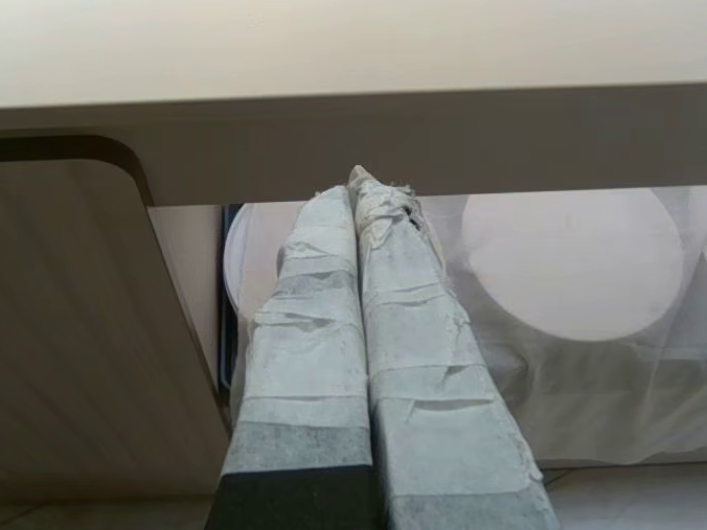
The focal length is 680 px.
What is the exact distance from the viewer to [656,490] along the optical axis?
3.487ft

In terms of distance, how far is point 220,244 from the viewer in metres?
0.726

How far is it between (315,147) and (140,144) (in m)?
0.089

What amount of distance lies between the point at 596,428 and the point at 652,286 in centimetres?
18.4

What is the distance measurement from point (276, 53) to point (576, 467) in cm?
92.4

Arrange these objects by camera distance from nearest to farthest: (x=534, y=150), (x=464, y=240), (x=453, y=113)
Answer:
(x=453, y=113) < (x=534, y=150) < (x=464, y=240)

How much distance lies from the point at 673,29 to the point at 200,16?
227mm

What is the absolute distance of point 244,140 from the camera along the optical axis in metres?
0.334

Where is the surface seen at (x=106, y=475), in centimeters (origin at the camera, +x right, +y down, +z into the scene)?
(-32.1, 27.2, 86.0)

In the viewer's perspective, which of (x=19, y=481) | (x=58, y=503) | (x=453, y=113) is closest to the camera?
(x=453, y=113)

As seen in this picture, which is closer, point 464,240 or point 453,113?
point 453,113

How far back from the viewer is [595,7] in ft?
1.096

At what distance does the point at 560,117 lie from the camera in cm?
33.7

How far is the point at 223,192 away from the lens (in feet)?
1.255

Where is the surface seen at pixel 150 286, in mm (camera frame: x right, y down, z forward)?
(-135, 14, 438)

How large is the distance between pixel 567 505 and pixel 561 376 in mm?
423

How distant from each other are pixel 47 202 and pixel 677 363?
2.069 ft

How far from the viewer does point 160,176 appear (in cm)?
35.9

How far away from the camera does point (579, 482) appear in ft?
3.463

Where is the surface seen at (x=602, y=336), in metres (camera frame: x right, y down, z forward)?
(0.247, 0.070, 0.698)

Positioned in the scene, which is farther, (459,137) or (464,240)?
(464,240)

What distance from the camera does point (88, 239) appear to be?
0.380 m

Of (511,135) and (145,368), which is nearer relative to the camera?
(511,135)
